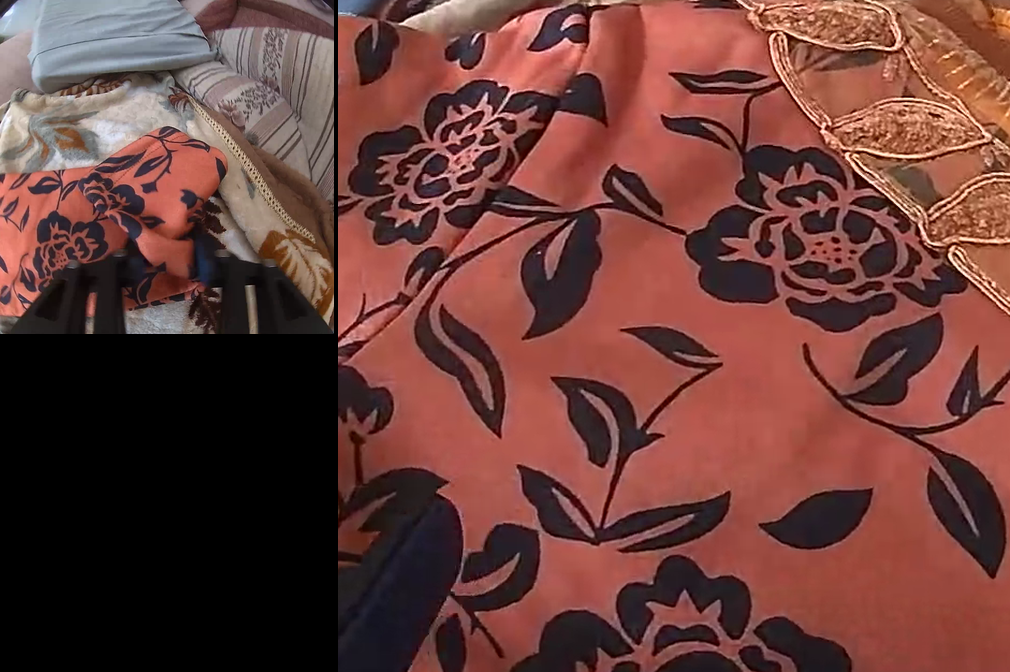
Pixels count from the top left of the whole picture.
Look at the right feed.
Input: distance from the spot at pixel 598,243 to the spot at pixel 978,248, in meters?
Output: 0.109 meters
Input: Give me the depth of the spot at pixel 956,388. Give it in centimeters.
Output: 15.5 centimeters
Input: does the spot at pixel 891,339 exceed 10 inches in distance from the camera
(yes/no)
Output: No
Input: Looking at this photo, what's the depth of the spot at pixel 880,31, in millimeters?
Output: 210 millimeters
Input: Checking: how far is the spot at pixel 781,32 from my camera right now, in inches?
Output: 8.4 inches
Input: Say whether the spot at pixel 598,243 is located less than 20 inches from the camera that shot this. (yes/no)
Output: Yes
